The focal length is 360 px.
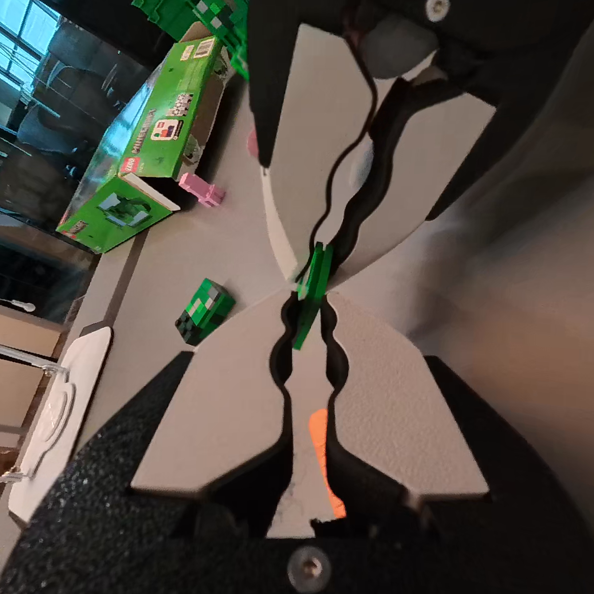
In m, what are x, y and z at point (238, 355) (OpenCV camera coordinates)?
(-0.015, 0.016, 0.094)

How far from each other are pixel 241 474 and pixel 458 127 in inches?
4.66

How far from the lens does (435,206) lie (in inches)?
5.23

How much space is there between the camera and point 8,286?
3427mm

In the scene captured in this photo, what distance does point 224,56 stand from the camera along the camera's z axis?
0.487m

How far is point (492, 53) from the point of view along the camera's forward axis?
0.106 meters

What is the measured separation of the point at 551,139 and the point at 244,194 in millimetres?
255

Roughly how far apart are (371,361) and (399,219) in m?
0.066

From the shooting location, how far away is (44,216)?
3.045 meters

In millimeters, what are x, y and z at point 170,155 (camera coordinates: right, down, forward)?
(-141, -156, 415)

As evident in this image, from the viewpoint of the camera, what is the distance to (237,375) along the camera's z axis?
87 mm

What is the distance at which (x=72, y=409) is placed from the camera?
42.5cm

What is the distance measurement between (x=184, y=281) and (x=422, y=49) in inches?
11.85

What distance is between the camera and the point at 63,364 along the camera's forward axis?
1.729 feet

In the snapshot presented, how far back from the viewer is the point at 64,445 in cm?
39.8

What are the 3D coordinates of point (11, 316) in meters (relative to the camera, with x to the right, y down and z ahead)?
(-2.516, 0.183, 3.210)

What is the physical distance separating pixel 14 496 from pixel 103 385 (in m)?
0.205
